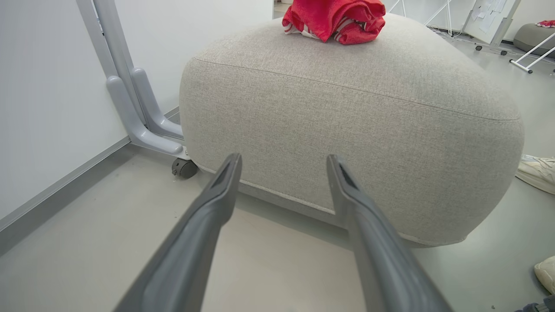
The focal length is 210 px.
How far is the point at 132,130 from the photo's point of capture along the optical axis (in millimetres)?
528

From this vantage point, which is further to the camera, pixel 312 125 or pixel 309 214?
pixel 309 214

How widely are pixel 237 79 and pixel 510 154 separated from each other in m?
0.357

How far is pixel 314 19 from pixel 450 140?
0.250 metres

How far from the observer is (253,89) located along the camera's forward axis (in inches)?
11.94

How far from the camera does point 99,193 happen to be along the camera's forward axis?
477 millimetres

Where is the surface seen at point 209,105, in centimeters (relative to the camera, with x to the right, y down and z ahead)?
(-10.7, -7.0, 33.5)

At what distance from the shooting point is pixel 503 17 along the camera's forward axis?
186.7 centimetres

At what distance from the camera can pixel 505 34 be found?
194.4 cm

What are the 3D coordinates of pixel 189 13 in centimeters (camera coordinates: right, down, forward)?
(-26.0, -40.5, 61.7)

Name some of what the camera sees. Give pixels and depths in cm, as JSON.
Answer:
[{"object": "seat", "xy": [347, 112], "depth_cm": 27.1}, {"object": "caster", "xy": [184, 168], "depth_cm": 52.0}, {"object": "grey partition post", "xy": [138, 112], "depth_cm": 53.9}]

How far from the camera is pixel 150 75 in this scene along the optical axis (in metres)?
0.556

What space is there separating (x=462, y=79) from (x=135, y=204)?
0.624m

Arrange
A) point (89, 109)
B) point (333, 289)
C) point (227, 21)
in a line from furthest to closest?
point (227, 21) → point (89, 109) → point (333, 289)

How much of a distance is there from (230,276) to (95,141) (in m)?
0.419

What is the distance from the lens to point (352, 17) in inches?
12.09

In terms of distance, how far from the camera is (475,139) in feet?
0.785

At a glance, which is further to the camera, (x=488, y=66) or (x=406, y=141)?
(x=488, y=66)
